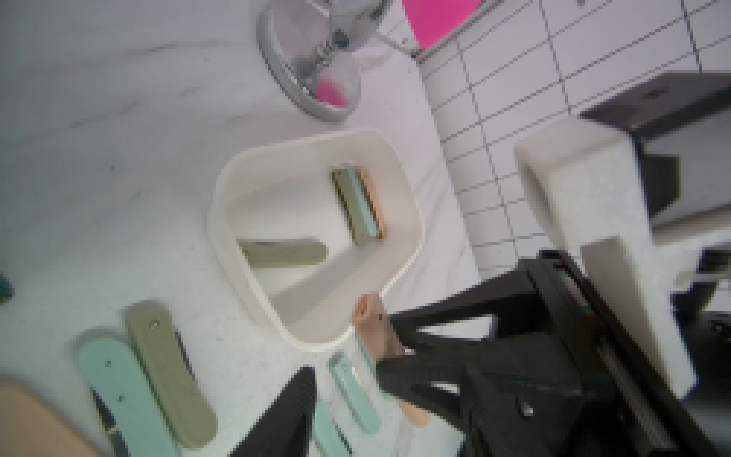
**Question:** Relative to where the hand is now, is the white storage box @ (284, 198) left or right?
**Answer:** The answer is left.

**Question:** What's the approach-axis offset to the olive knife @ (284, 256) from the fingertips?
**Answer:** 6.2 inches more.

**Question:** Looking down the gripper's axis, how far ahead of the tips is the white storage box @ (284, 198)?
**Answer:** Close to 8.0 inches.

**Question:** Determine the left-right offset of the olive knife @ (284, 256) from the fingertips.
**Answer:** About 3.8 inches left.

